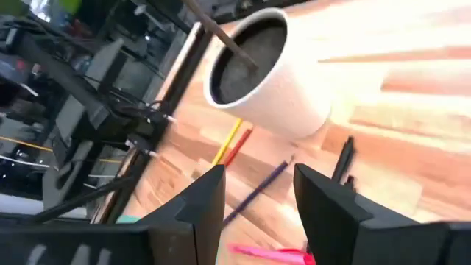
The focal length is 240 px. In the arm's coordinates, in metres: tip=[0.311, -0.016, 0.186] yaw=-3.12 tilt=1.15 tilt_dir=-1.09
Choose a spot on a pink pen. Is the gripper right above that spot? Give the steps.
Pink pen: pixel (272, 255)
Spot straight below the gripper: (396, 235)
Error right in the image ≈ -0.142 m
Error up in the image ≈ -0.005 m
Image right, in the arm's axes = (cos(yaw), sin(yaw)) = (cos(-3.12), sin(-3.12)) = (-1.000, -0.022)
Image up, in the arm's axes = (-sin(yaw), cos(yaw)) = (0.022, -1.000)
Move = error right × image right + error up × image up = -0.142 × (-1.000, -0.022) + (-0.005) × (0.022, -1.000) = (0.142, 0.008) m
New position = tip + move = (0.311, -0.016) + (0.142, 0.008) = (0.453, -0.008) m
Distance to move = √(0.142² + 0.008²) = 0.142 m
Lined up (within 0.02 m)? 0.142 ≥ 0.02, so no
